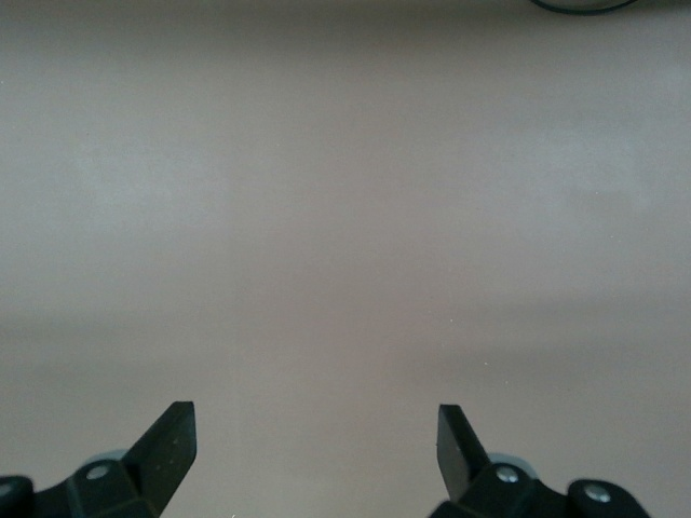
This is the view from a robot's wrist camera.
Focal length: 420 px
camera to the spot at pixel (319,84) distance pls -> 55.6 centimeters.
Distance of the spot at pixel (367,52) from camera < 100 centimeters? Answer yes or no. -> Yes.
What's the distance from my viewpoint to the spot at pixel (353,439)? -> 59.9 centimeters.
how far between the spot at pixel (183,329) and the spot at pixel (434,261) -> 36.3 centimeters.
how far away is the spot at pixel (239,177) from the camera in this shot -> 56.5 centimeters.
What's the distance to the spot at pixel (434,261) from the camera position? -> 57.8 centimeters.
Compute the depth of the spot at pixel (183,329) in camera coordinates. -> 58.3 centimeters.
